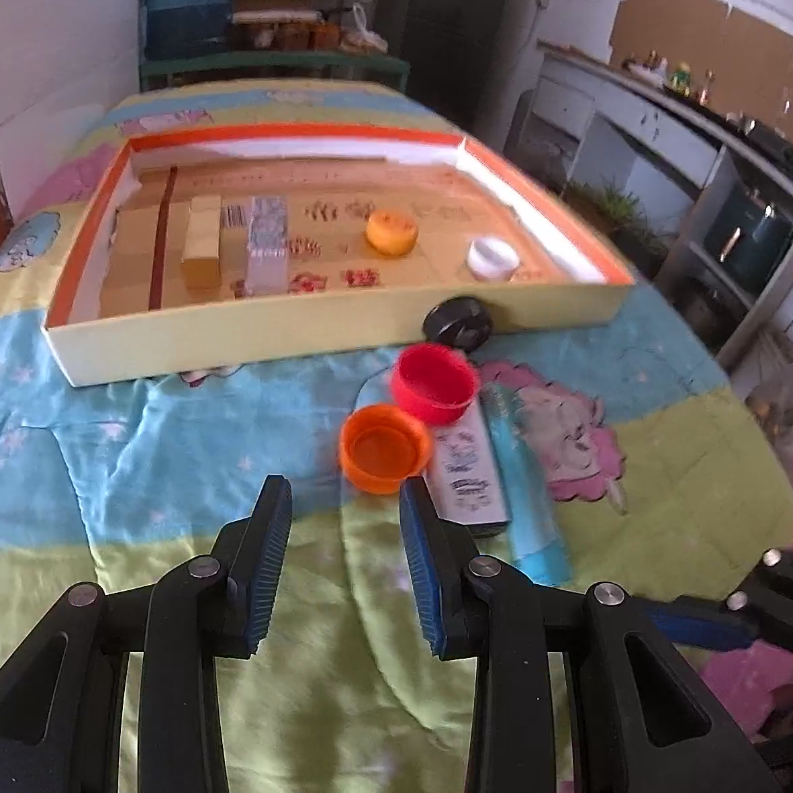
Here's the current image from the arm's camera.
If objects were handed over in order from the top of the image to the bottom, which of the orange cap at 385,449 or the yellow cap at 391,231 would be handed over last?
the orange cap
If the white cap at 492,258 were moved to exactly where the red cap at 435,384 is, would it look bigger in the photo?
yes
